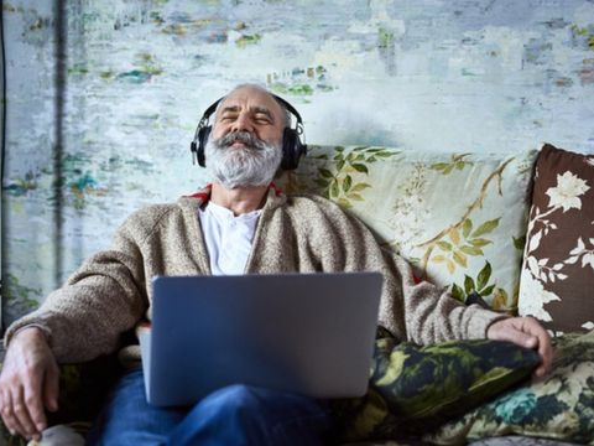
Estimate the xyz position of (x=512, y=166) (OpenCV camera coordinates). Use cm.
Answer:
(51, -13, 166)

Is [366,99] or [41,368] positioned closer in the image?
[41,368]

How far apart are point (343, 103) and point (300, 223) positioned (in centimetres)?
52

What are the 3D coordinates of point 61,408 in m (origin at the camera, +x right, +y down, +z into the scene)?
(-0.41, 0.32, 1.26)

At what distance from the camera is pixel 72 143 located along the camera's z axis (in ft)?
7.86

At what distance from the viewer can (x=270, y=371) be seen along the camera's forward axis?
1.04 metres

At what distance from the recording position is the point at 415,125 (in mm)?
2004

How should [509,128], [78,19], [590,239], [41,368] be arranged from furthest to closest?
1. [78,19]
2. [509,128]
3. [590,239]
4. [41,368]

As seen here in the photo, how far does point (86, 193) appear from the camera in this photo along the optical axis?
2396 mm

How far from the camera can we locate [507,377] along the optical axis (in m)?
1.16

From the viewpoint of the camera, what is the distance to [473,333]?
137cm

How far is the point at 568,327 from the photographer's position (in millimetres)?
1484

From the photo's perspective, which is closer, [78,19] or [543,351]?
[543,351]

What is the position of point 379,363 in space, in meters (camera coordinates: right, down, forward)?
(0.14, 0.24, 1.21)

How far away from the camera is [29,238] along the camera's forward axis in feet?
8.15

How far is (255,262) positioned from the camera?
1.63 metres

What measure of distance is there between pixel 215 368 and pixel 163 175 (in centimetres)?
136

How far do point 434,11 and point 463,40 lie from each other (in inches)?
4.5

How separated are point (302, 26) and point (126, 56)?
600 mm

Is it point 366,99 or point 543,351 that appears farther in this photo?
point 366,99

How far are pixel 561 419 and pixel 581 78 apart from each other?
1034mm

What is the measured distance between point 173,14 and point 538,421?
166 centimetres

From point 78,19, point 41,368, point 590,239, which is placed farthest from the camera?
point 78,19
